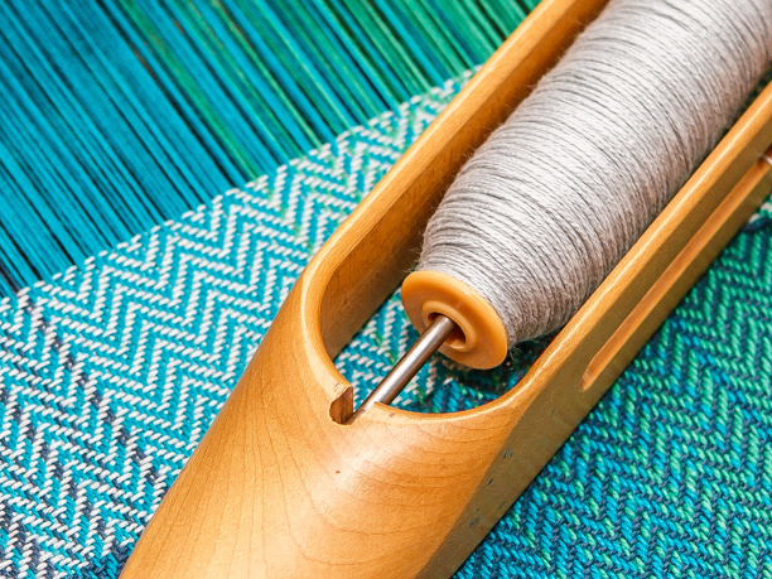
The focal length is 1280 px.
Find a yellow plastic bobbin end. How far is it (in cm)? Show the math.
Pixel: (462, 312)
Endpoints: (409, 276), (506, 357)
Span in the image = √((506 − 409)² + (357 − 276)²) = 126 px
Real span ≈ 2.3 cm
Distance = focal length × real span ÷ span in the image = 1280 × 2.3 ÷ 126 = 23.4 cm
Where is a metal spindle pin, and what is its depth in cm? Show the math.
Pixel: (411, 361)
Endpoints: (356, 411), (452, 319)
Span in the image = √((452 − 356)² + (411 − 319)²) = 133 px
Real span ≈ 2.4 cm
Distance = focal length × real span ÷ span in the image = 1280 × 2.4 ÷ 133 = 23.1 cm
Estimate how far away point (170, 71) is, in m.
0.284
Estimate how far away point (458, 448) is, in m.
0.219
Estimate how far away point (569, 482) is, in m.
0.255
